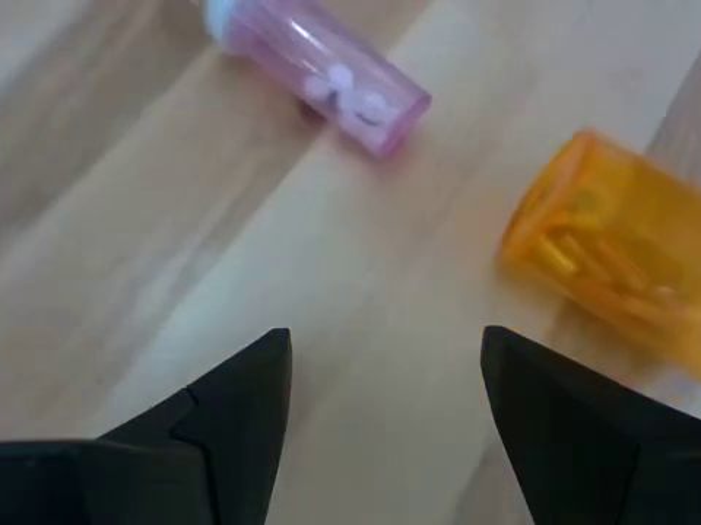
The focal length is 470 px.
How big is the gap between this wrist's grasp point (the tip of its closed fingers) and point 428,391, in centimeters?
2.7

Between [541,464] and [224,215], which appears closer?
[541,464]

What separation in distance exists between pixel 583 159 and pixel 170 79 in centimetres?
11.9

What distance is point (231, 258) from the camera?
0.420 ft

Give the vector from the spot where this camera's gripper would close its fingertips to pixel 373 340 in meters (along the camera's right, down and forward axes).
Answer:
(-0.002, 0.001, 0.019)

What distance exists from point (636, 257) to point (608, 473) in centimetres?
7.6

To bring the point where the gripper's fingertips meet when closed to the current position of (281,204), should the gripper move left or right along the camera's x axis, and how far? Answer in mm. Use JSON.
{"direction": "left", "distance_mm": 28}

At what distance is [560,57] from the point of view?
0.163 metres

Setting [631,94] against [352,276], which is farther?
[631,94]

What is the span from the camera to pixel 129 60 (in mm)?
137

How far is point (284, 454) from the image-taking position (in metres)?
0.118

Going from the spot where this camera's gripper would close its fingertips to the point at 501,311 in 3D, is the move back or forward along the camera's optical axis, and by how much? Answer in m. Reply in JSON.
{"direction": "forward", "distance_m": 0.027}

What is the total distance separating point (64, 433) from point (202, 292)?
0.046 metres

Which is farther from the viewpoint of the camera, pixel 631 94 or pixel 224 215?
pixel 631 94

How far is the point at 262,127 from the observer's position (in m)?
0.139

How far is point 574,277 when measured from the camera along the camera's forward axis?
13.0 centimetres

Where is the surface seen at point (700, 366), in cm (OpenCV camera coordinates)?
(9.2, 2.8, 12.5)

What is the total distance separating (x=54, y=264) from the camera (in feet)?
0.395

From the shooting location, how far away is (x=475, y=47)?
159 mm

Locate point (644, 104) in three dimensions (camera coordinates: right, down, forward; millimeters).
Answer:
(102, -55, 164)

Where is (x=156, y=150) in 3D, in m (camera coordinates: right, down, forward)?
(-0.055, -0.031, 0.132)

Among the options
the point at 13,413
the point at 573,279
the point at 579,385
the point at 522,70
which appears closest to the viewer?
the point at 579,385

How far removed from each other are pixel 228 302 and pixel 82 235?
42mm

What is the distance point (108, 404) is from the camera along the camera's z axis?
115mm

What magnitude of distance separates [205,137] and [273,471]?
0.305ft

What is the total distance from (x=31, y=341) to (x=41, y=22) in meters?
0.093

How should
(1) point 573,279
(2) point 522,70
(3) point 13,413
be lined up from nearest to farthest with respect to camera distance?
(3) point 13,413
(1) point 573,279
(2) point 522,70
